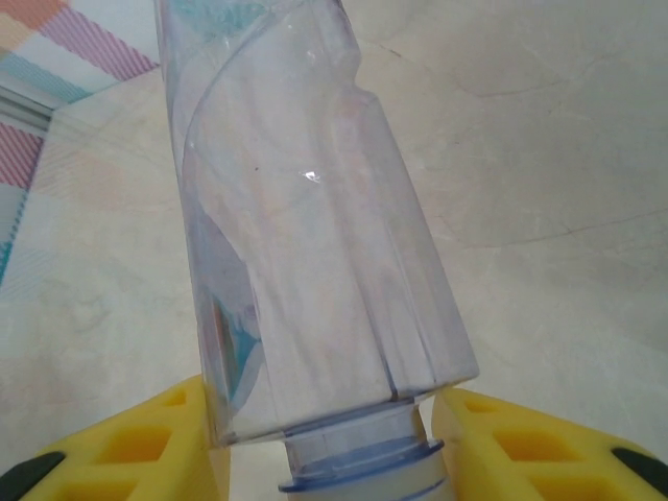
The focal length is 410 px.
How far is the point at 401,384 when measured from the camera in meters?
0.064

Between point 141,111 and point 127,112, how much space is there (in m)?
0.032

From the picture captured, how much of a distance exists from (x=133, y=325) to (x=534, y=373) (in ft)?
0.932

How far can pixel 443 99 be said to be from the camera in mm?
193

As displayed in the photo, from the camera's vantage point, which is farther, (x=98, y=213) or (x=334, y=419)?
(x=98, y=213)

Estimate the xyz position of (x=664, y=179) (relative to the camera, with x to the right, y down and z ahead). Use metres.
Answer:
(0.111, -0.024, 0.135)

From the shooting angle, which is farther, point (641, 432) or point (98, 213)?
point (98, 213)

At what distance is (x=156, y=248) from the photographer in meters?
0.322

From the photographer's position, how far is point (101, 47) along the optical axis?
0.411 metres

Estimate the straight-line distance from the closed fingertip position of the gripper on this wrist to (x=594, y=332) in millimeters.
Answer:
99

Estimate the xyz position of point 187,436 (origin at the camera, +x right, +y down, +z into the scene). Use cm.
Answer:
(-2.3, 3.0, 6.7)

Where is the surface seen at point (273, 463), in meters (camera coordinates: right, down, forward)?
(-0.028, 0.107, 0.205)

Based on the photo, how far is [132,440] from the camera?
7.0 centimetres

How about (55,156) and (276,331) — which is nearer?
(276,331)

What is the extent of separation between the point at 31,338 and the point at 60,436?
14.2cm

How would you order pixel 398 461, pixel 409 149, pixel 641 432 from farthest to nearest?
pixel 409 149, pixel 641 432, pixel 398 461

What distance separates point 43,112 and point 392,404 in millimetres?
756

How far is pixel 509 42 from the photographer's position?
179 millimetres

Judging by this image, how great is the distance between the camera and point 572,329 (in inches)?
5.54

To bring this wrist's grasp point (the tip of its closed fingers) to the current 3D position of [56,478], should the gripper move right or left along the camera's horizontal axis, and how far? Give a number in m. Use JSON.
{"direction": "left", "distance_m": 0.040}

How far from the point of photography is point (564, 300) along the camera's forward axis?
0.145 meters

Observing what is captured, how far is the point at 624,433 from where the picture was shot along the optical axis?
0.414ft

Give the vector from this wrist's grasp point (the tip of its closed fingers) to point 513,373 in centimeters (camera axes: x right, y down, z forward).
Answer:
(6.6, 0.9, 5.6)

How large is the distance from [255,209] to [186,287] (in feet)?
0.753

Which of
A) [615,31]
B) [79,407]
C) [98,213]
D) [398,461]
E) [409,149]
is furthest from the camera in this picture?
[98,213]

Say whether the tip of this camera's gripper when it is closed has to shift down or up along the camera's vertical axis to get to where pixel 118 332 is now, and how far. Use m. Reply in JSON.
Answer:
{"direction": "down", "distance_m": 0.030}

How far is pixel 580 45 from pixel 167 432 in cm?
19.3
